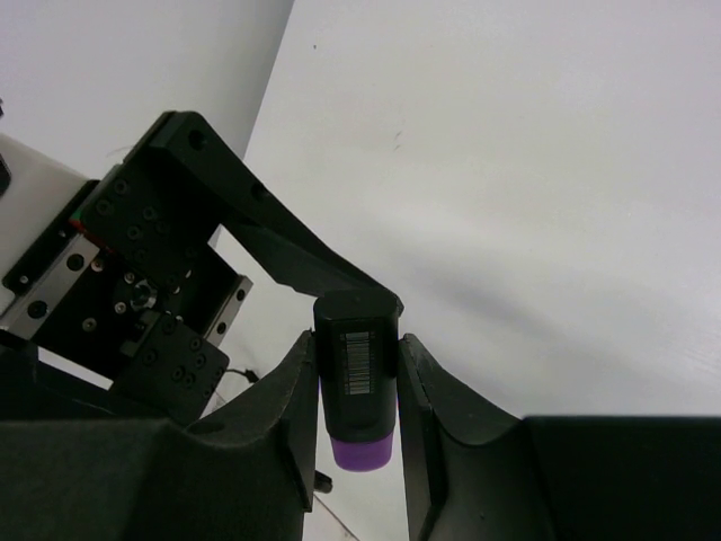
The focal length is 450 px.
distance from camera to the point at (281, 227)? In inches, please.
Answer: roughly 7.4 inches
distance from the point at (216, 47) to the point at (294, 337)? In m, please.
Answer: roughly 0.565 metres
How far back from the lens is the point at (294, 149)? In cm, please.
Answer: roughly 72.1 centimetres
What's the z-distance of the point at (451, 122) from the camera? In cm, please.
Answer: roughly 53.1 centimetres
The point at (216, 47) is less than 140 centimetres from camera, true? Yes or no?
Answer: yes
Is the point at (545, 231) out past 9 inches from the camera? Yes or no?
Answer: yes
